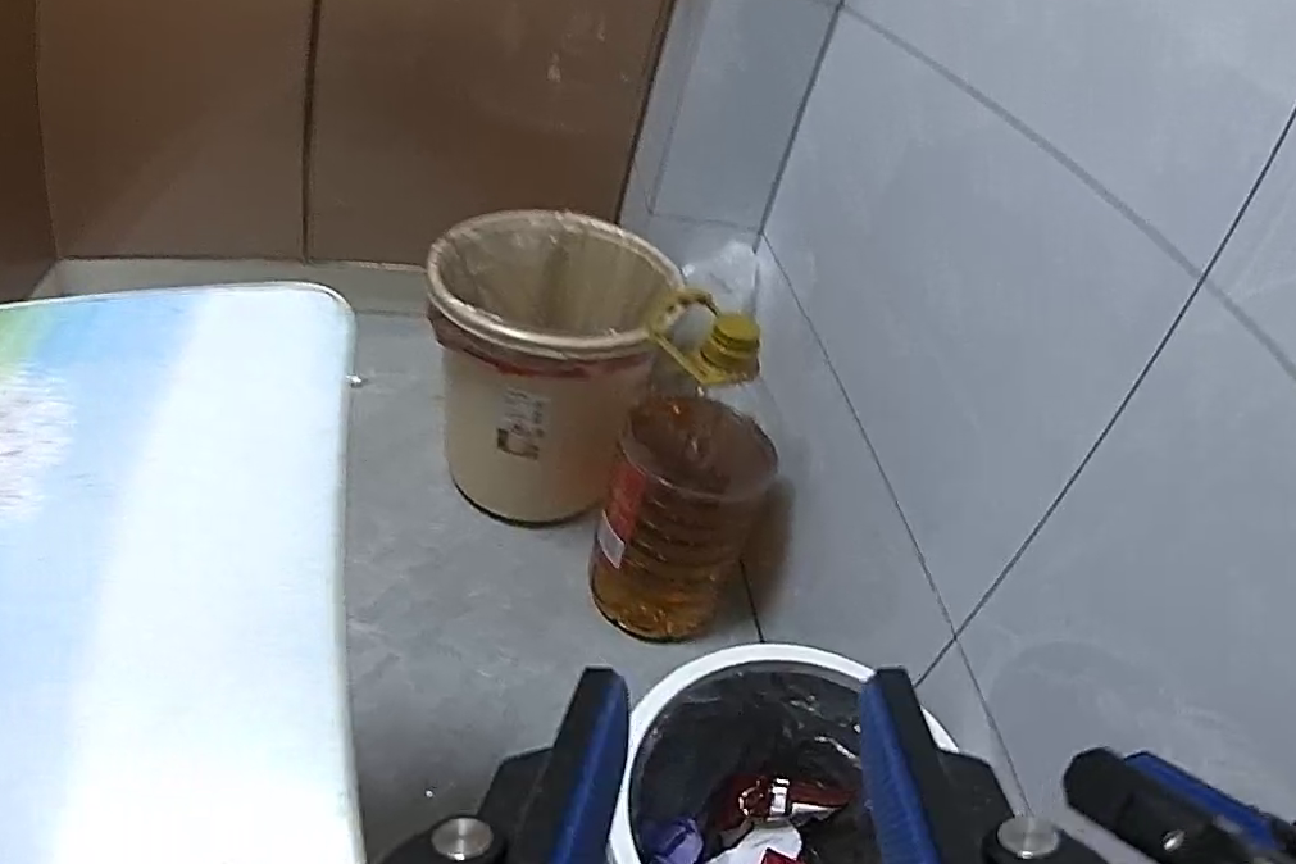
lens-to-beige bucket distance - 88.4 centimetres
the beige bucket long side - 34.7 centimetres
